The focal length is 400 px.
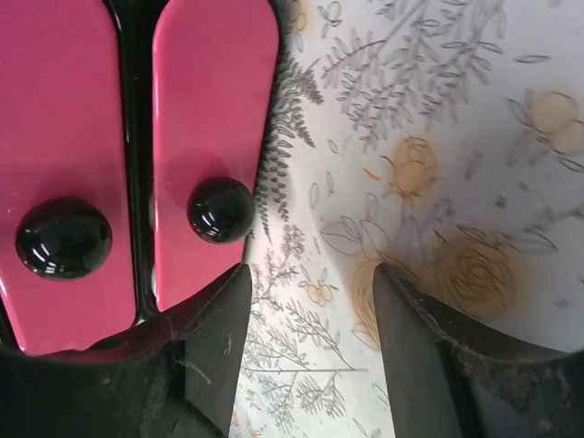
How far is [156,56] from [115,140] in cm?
3.6

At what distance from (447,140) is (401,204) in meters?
0.029

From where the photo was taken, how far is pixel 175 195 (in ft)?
0.576

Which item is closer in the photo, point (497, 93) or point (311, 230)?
point (497, 93)

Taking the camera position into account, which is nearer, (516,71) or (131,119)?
(516,71)

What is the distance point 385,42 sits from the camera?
127mm

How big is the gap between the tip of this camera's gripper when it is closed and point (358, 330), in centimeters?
4.2

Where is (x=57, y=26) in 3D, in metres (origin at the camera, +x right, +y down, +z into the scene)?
(-0.069, -0.057, 0.120)

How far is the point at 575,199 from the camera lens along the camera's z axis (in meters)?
0.091

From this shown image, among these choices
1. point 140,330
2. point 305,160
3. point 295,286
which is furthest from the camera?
point 295,286

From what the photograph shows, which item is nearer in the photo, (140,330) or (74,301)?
(140,330)

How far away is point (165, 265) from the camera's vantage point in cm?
19.9

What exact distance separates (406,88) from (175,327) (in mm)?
97

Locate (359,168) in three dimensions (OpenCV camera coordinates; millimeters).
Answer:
(26, -19, 149)

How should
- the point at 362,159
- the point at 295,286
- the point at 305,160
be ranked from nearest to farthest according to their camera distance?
the point at 362,159 → the point at 305,160 → the point at 295,286

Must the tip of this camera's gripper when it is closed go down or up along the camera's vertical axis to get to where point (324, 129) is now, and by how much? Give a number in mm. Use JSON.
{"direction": "up", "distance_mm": 57}

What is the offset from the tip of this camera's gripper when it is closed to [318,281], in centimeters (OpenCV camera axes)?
(0.5, 1.0, 3.8)

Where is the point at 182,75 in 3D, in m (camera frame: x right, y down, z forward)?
(-0.039, -0.052, 0.144)

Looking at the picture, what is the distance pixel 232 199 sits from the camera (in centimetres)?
17.3

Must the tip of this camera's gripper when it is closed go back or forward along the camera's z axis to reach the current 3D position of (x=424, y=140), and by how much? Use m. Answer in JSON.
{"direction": "back", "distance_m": 0.026}

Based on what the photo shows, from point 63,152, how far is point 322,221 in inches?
4.01

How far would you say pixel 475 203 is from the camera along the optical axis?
11.3 cm

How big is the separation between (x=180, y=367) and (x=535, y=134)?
0.098 metres

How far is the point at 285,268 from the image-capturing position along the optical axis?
8.26 inches

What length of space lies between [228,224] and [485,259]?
10.4 centimetres

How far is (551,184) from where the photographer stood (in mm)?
95

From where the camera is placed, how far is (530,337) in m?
0.107
